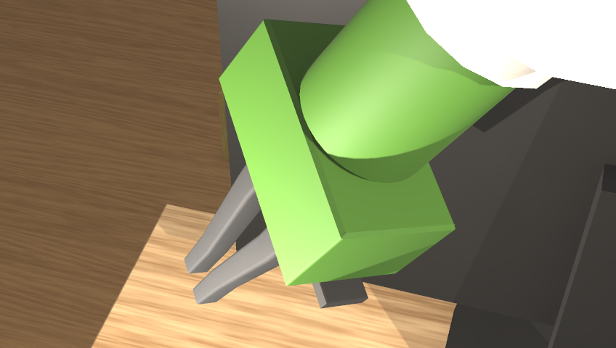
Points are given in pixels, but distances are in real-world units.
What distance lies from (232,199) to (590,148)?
28.1 cm

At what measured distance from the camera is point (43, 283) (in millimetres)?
1910

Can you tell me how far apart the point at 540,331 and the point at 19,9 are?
81.83 inches

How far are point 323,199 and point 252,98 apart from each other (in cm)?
6.4

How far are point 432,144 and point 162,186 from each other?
5.876 feet

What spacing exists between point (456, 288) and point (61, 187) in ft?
4.913

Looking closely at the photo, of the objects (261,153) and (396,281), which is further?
(396,281)

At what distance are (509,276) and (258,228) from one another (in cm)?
20.6

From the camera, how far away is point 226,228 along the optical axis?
0.466 m

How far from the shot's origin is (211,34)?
250.7cm

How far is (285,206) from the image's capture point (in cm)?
38.2

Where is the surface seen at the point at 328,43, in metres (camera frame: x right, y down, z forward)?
(0.009, -0.056, 0.402)

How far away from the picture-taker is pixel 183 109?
2292 millimetres

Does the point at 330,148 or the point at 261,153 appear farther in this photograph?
the point at 261,153

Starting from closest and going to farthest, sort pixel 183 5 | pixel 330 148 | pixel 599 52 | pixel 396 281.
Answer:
pixel 599 52
pixel 330 148
pixel 396 281
pixel 183 5

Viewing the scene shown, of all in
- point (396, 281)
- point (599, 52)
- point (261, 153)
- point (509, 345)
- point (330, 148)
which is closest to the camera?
point (599, 52)

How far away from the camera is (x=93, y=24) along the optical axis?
253.8 cm

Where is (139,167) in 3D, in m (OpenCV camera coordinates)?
(-0.382, -0.014, 2.147)

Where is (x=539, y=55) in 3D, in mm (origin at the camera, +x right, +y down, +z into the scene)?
(68, -35, 277)

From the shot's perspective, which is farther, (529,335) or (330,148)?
(529,335)

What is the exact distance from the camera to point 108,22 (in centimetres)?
254.3

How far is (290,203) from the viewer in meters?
0.379

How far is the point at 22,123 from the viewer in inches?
88.72
